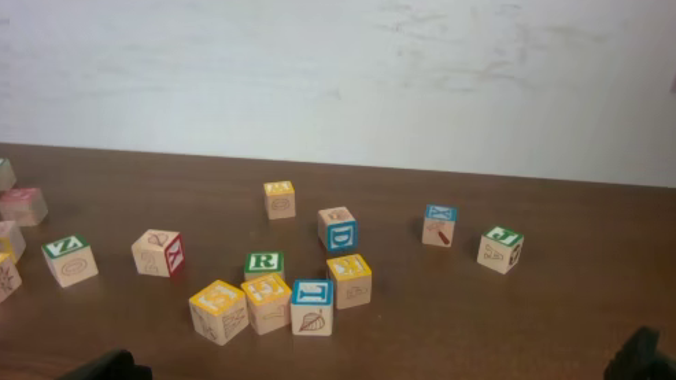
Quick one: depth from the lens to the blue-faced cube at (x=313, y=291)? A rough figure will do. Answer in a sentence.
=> Seen from the camera, the blue-faced cube at (x=313, y=291) lies at a depth of 34 centimetres.
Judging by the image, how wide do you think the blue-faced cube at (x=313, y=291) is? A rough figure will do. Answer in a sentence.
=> The true width of the blue-faced cube at (x=313, y=291) is 3 centimetres.
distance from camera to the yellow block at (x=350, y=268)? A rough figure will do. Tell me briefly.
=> The depth at the yellow block at (x=350, y=268) is 37 centimetres.
